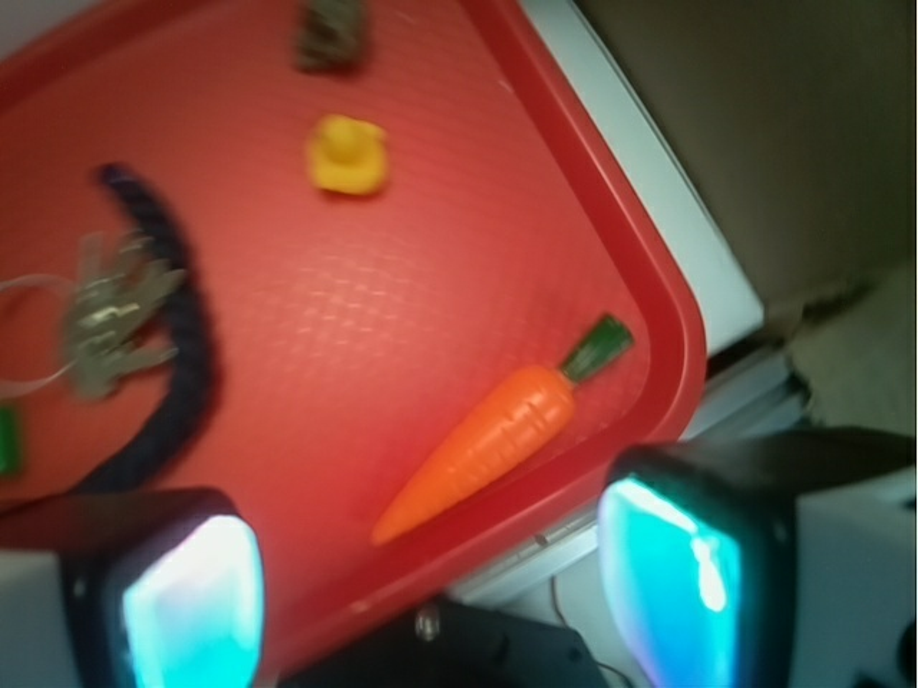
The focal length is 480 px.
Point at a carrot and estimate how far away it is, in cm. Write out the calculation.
Position in the image: (531, 407)
Edges: (372, 534), (627, 330)
Apparent size = sqrt((627 - 372)**2 + (534 - 330)**2) = 327 px
True size ~ 12.9 cm
Depth = focal length * true size / apparent size = 480 * 12.9 / 327 = 18.9 cm
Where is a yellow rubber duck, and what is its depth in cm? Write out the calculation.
Position in the image: (346, 149)
Edges: (307, 154), (386, 154)
Apparent size = 386 - 307 = 79 px
True size ~ 3.4 cm
Depth = focal length * true size / apparent size = 480 * 3.4 / 79 = 20.7 cm
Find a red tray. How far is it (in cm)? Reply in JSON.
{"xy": [370, 316], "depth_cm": 20.6}
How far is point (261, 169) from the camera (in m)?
0.210
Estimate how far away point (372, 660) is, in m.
0.170
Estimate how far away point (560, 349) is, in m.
0.212
